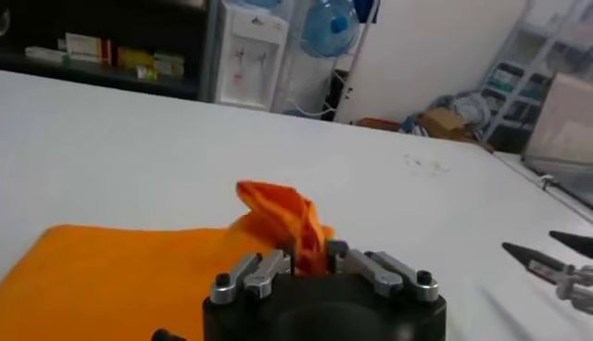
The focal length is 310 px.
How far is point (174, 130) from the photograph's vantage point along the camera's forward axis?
0.494 meters

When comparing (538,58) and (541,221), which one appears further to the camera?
(538,58)

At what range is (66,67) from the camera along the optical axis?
1.345 meters

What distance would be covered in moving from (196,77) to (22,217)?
154.9cm

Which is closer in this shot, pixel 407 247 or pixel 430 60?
pixel 407 247

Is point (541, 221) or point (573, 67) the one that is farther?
point (573, 67)

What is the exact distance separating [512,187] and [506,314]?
44.5cm

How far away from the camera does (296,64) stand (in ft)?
6.224

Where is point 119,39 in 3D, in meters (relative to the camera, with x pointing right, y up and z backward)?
(-0.912, 0.680, -1.532)

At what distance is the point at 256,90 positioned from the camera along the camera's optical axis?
1.585m

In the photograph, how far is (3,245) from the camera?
10.12 inches

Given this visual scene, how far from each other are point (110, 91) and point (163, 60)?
118.4cm

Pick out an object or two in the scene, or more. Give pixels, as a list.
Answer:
- little crumpled peak [280, 216]

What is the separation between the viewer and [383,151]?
0.659 metres

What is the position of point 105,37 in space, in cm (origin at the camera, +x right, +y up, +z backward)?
(-96.2, 67.1, -149.1)

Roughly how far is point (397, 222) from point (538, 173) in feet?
2.099

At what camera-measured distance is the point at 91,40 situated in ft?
4.738

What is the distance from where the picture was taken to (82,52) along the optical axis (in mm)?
1437
